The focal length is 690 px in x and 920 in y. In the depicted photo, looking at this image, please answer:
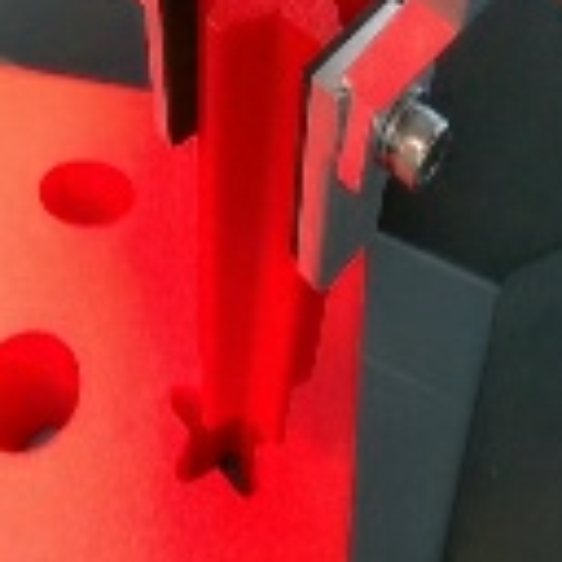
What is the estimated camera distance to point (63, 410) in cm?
25.0

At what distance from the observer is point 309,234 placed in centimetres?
13.2

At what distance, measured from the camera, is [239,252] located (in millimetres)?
158

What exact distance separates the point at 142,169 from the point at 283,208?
0.137m

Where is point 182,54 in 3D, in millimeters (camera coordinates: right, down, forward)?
(-21, -36, 146)

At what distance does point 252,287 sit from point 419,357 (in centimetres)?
15.3

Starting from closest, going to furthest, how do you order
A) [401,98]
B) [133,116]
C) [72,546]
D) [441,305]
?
[401,98] → [72,546] → [133,116] → [441,305]

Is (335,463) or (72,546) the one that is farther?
(335,463)

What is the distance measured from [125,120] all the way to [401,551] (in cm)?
16.9

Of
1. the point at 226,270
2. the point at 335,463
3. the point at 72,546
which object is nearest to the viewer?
the point at 226,270

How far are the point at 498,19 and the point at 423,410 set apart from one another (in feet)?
0.393

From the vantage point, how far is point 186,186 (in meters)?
0.269

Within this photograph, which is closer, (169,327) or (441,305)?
(169,327)

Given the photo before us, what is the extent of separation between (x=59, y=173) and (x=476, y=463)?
0.607ft

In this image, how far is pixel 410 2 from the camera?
108 mm

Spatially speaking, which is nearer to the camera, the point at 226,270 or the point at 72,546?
the point at 226,270

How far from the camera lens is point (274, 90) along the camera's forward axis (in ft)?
0.437

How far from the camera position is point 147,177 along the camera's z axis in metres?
0.269

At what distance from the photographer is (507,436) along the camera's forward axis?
26.6cm

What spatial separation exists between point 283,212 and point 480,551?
0.477ft

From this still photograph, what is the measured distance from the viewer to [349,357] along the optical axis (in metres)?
0.238

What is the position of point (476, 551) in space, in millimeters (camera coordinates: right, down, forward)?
(69, 72, 247)

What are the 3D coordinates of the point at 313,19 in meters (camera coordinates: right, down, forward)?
(0.006, -0.035, 0.124)
